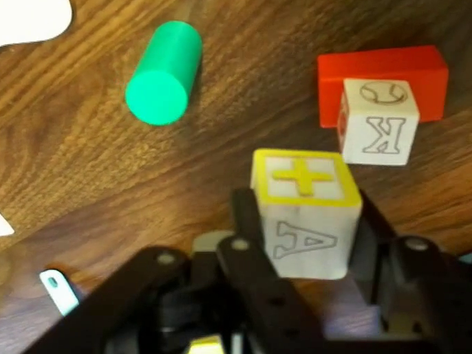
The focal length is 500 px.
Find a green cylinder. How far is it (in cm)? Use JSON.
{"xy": [166, 71], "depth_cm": 22.4}
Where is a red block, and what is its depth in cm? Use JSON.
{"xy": [380, 65], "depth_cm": 24.8}
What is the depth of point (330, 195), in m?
0.15
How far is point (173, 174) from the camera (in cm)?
33.6
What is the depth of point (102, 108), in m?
0.31
